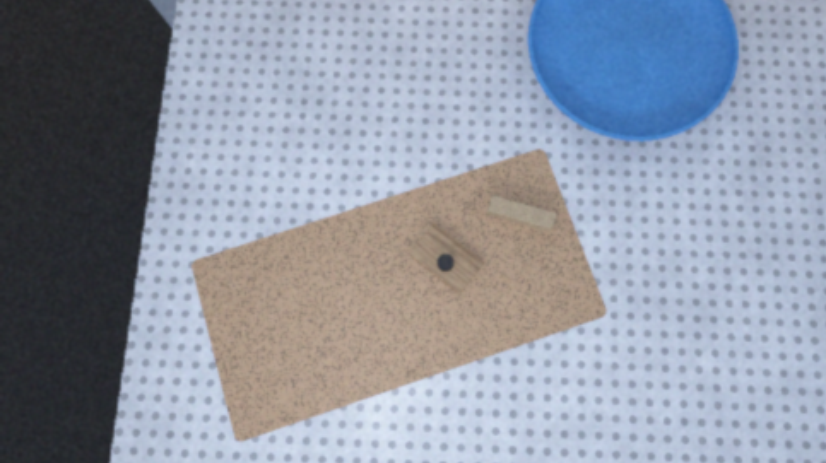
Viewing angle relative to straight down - 11°
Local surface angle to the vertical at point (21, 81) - 0°
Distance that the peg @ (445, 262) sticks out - 1 centimeter
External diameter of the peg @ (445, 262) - 2 centimeters
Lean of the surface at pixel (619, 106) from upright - 88°
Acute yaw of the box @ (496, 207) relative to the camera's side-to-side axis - 17°
